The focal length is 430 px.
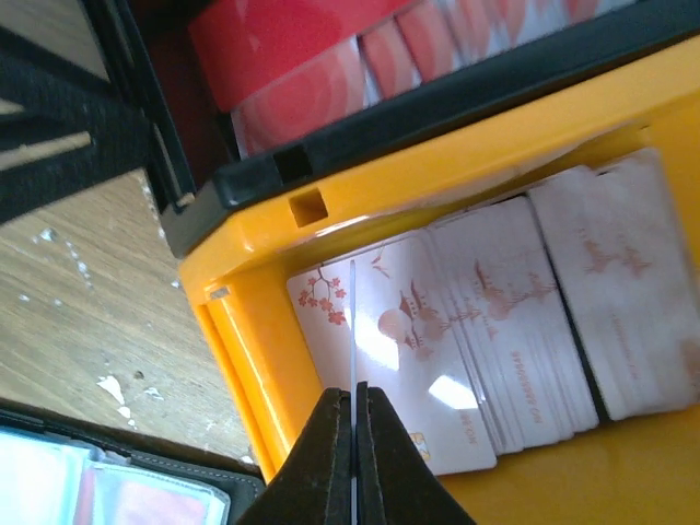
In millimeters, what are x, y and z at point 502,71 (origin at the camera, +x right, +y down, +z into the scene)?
(30, -38, 85)

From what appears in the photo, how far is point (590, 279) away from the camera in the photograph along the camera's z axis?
0.469 ft

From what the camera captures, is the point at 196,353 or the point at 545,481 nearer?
the point at 545,481

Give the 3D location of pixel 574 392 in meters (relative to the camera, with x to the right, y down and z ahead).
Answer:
(0.077, 0.044, 0.147)

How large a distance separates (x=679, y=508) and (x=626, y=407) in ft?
0.116

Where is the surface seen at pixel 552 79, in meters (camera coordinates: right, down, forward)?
(0.040, -0.036, 0.084)

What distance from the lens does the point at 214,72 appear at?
157mm

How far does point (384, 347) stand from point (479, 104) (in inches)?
3.58

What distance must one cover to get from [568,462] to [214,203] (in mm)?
139

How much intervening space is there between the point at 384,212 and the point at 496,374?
0.084 meters

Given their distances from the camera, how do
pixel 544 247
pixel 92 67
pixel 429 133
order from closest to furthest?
pixel 429 133 → pixel 544 247 → pixel 92 67

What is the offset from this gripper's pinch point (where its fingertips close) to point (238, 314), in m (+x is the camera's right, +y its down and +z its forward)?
(-0.033, -0.018, 0.028)

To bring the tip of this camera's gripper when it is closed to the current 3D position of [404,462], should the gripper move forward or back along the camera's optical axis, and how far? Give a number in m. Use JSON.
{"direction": "back", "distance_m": 0.034}

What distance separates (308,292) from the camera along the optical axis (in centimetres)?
15.1

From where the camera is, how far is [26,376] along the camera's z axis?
0.606 ft

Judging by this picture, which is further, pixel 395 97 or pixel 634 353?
pixel 634 353

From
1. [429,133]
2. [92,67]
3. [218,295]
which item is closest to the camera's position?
[429,133]

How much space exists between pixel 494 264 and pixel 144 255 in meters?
0.137

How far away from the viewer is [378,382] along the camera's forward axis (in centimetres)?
15.3

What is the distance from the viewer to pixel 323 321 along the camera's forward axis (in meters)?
0.151

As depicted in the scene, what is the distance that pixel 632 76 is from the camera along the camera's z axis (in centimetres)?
8.2

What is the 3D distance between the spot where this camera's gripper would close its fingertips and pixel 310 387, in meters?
0.050

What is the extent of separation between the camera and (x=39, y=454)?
17.7 cm

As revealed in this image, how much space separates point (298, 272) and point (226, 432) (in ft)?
0.259

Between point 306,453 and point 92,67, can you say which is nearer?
point 306,453

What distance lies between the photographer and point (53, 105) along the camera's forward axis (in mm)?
99

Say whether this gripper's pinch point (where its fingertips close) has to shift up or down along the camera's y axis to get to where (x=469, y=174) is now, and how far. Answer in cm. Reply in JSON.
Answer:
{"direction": "up", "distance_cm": 5.1}
